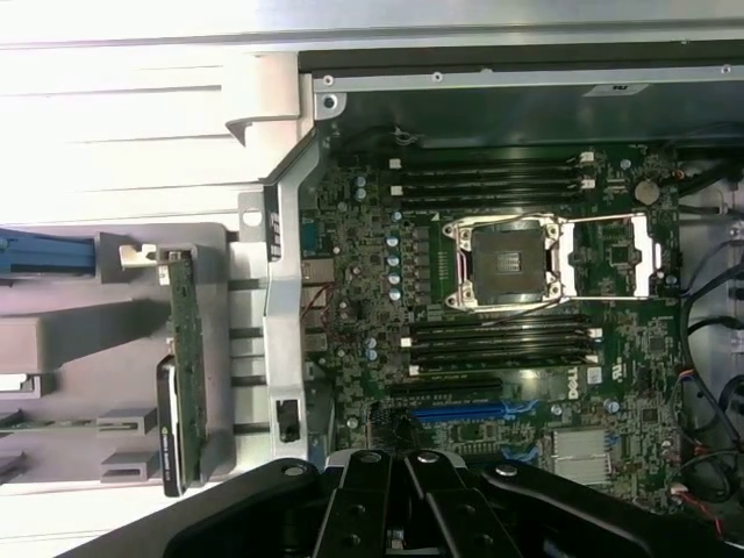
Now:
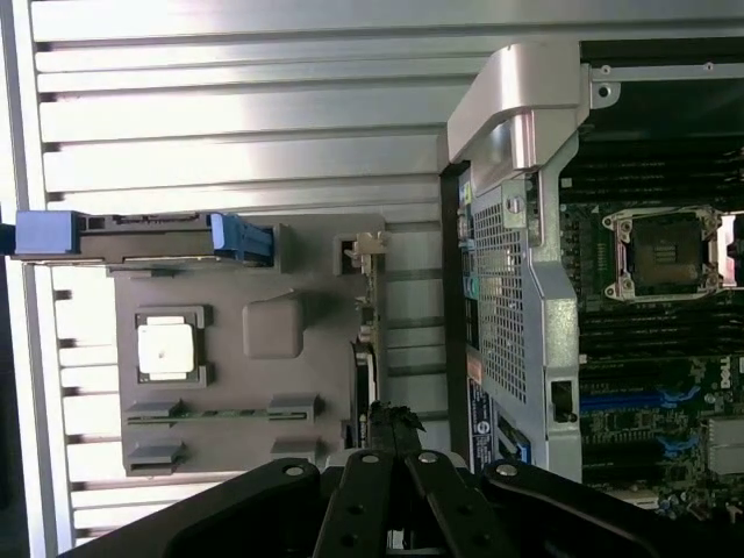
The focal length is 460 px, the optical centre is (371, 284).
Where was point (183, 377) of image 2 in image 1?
[16, 387]
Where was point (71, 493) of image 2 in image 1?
out of view
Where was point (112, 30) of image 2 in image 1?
out of view
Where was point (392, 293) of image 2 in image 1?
[235, 302]
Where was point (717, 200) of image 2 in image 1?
[562, 208]
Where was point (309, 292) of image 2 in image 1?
[146, 301]
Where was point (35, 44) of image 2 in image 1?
out of view
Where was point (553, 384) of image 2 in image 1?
[278, 403]
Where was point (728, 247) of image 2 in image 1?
[569, 255]
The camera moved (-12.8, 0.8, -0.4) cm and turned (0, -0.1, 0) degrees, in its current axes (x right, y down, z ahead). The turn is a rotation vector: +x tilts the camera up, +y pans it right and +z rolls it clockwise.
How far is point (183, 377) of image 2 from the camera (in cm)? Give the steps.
Match in image 1: (16, 387)
Lens distortion: small
Without the rotation = (16, 387) rotated by (0, 0.1, 0) degrees = (17, 387)
Shift in x = 17 - 183 = -166 px
Pixels from centre = 17 - 371 = -354 px
Depth = (focal length · move right - pixels from centre · move ahead) / shift = (460 · (-12.8) - (-354) · (-0.4)) / (-166) = (-5888 - 141.6) / (-166) = -6029.6 / (-166) = 36.3 cm
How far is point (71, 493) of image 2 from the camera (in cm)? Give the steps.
Match in image 1: out of view, so can't triangulate
Estimated depth ≈ 37.9 cm
